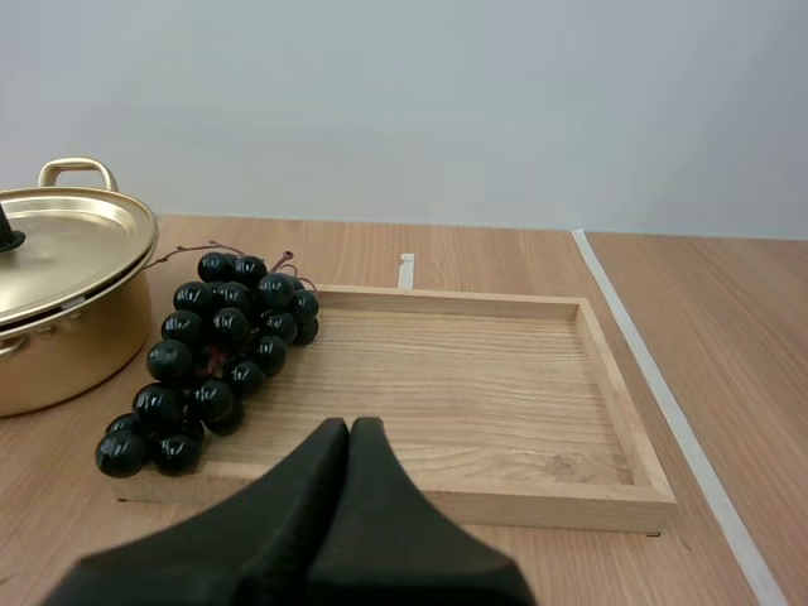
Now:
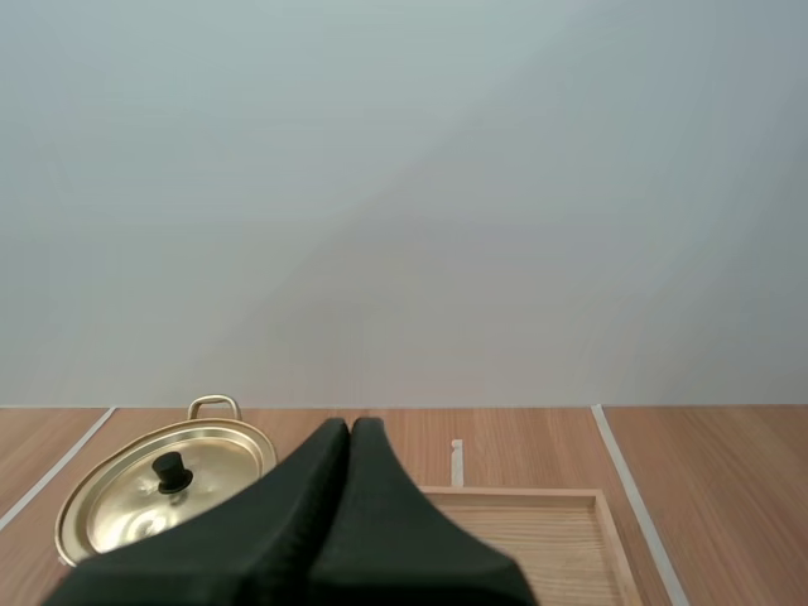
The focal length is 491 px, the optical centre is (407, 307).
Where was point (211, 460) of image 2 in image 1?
[58, 226]
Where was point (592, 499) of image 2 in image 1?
[574, 308]
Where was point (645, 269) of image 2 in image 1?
[669, 36]
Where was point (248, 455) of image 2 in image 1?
[119, 228]
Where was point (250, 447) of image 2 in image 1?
[124, 220]
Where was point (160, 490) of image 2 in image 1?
out of view
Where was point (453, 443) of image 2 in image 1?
[403, 256]
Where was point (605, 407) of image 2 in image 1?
[588, 232]
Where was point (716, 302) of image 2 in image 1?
[745, 94]
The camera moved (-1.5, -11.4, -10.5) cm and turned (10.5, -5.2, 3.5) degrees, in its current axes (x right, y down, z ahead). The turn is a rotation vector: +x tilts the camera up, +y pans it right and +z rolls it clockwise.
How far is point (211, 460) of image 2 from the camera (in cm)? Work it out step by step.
Match in image 1: (58, 226)
Lens distortion: small
With the camera's turn undone = (58, 226) rotated by (-10.5, 5.2, -3.5) degrees = (123, 337)
Disparity in y = 337 - 460 = -123 px
Pixels from centre = 337 - 307 = 30 px
Depth = (focal length * move down - pixels from centre * move ahead) / disparity = (491 * (-11.4) - 30 * (-10.5)) / (-123) = (-5597.4 - (-315)) / (-123) = -5282.4 / (-123) = 42.9 cm
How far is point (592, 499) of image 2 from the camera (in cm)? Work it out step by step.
Match in image 1: (574, 308)
Lens distortion: small
With the camera's turn undone = (574, 308) rotated by (-10.5, 5.2, -3.5) degrees = (631, 388)
Disparity in y = 388 - 499 = -111 px
Pixels from centre = 388 - 307 = 81 px
Depth = (focal length * move down - pixels from centre * move ahead) / disparity = (491 * (-11.4) - 81 * (-10.5)) / (-111) = (-5597.4 - (-850.5)) / (-111) = -4746.9 / (-111) = 42.8 cm
